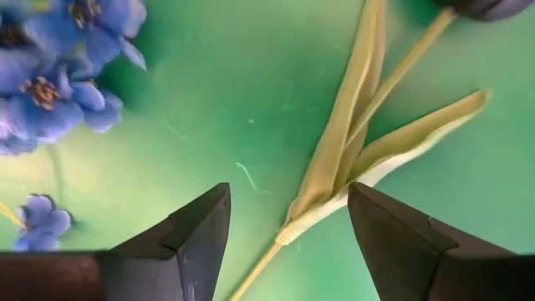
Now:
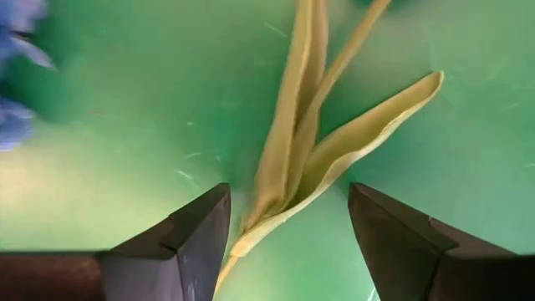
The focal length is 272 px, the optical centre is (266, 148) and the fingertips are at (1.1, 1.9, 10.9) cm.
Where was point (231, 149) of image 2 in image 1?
[286, 147]
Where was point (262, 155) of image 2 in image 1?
[314, 154]
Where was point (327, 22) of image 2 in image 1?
[386, 41]
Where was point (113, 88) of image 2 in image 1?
[191, 87]
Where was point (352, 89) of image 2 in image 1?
[404, 100]
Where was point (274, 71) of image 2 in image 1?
[332, 82]
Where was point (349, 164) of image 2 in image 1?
[393, 167]
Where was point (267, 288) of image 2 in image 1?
[304, 278]
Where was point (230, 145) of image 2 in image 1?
[285, 144]
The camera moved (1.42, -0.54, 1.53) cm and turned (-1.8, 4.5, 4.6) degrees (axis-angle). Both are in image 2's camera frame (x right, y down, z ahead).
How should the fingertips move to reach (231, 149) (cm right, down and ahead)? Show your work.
In image 1: (286, 147)
Lens distortion: small
With the camera's turn undone = (286, 147) rotated by (1.8, -4.5, -4.6) degrees = (264, 138)
Parallax in x = 264 − 231 = 33 px
Pixels from centre = 264 − 266 = -2 px
Depth = (focal length × move right − pixels from centre × move ahead) ÷ parallax = (272 × 1.42 − (-2) × 1.53) ÷ 33 = (386.24 − (-3.06)) ÷ 33 = 389.3 ÷ 33 = 11.8 cm
Right of the camera = (x − centre x) × depth ÷ focal length = (231 − 266) × 11.8 ÷ 272 = -1.5 cm
Down from the camera = (y − centre y) × depth ÷ focal length = (149 − 148) × 11.8 ÷ 272 = 0.0 cm
From the fingertips = (right, down, depth) − fingertips = (-1.5, 0.0, 11.8) − (1.1, 1.9, 10.9) = (-2.6, -1.9, 0.9) cm
Between the fingers? maybe
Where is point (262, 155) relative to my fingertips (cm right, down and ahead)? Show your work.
In image 1: (314, 154)
Lens distortion: small
With the camera's turn undone = (314, 154) rotated by (1.8, -4.5, -4.6) degrees = (292, 142)
Parallax in x = 292 − 262 = 30 px
Pixels from centre = 292 − 266 = 26 px
Depth = (focal length × move right − pixels from centre × move ahead) ÷ parallax = (272 × 1.42 − 26 × 1.53) ÷ 30 = (386.24 − 39.78) ÷ 30 = 346.46 ÷ 30 = 11.5 cm
Right of the camera = (x − centre x) × depth ÷ focal length = (262 − 266) × 11.5 ÷ 272 = -0.2 cm
Down from the camera = (y − centre y) × depth ÷ focal length = (155 − 148) × 11.5 ÷ 272 = 0.3 cm
From the fingertips = (right, down, depth) − fingertips = (-0.2, 0.3, 11.5) − (1.1, 1.9, 10.9) = (-1.3, -1.6, 0.6) cm
Between the fingers? maybe
